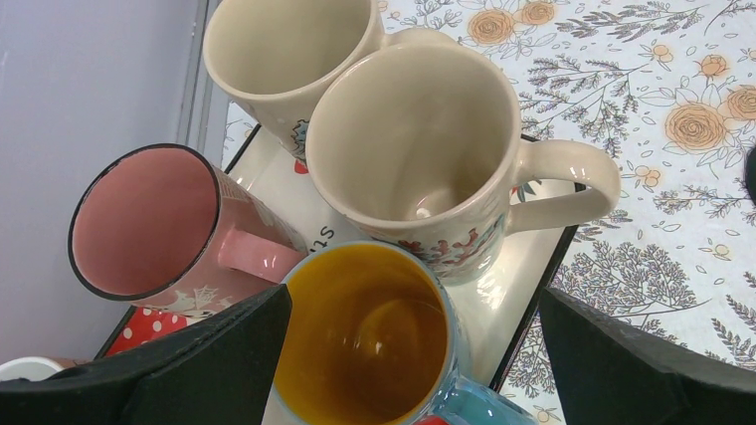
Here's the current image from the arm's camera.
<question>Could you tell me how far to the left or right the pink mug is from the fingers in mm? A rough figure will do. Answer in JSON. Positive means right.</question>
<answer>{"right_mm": -145}</answer>
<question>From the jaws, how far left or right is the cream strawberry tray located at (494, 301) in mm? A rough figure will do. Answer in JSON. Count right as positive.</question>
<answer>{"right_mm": 53}</answer>
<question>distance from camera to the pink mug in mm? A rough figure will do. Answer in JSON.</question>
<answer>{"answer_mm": 263}</answer>
